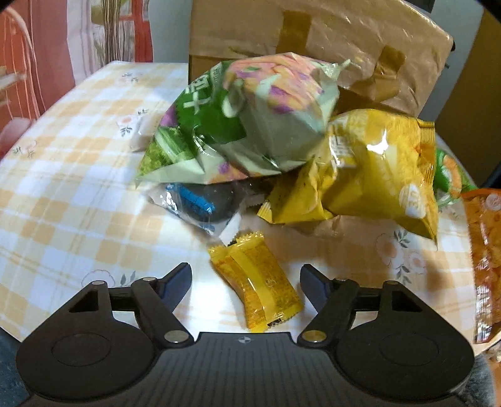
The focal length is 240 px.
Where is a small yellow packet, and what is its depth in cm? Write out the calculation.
Position in the image: (247, 265)
Opposite edges: (235, 291), (280, 267)
Apparent span = √((280 − 235)² + (291 − 267)²) = 51 px
True span ≈ 3.5 cm
Distance = focal length × true span ÷ apparent span = 240 × 3.5 ÷ 51 = 16.5 cm
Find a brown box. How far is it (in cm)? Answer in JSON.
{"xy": [397, 50], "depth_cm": 16.9}
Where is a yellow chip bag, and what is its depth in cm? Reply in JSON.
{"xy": [373, 166], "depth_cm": 12.5}
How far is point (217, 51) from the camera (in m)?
0.227
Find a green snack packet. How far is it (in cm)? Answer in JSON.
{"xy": [253, 116], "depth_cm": 13.3}
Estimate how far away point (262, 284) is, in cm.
14.8
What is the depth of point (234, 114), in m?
0.140
